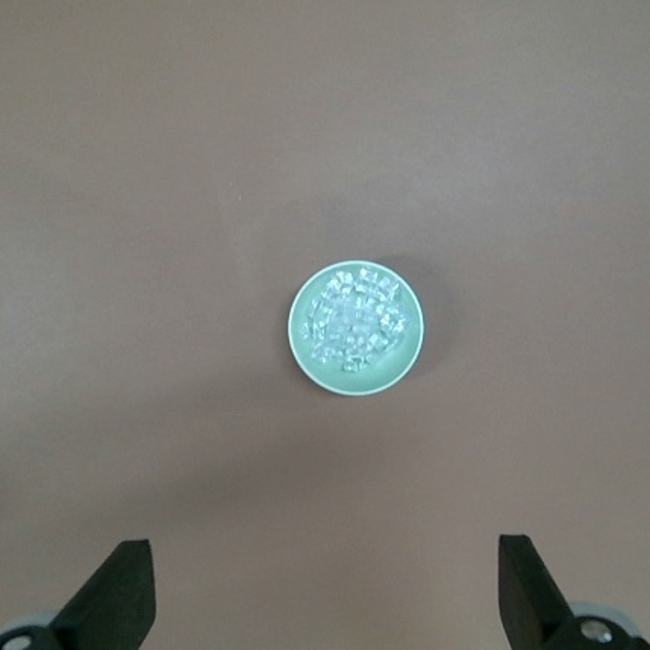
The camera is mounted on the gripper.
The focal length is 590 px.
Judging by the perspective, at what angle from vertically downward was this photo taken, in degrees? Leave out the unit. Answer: 8
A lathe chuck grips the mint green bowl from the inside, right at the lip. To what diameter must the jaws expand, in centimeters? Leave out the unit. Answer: 12
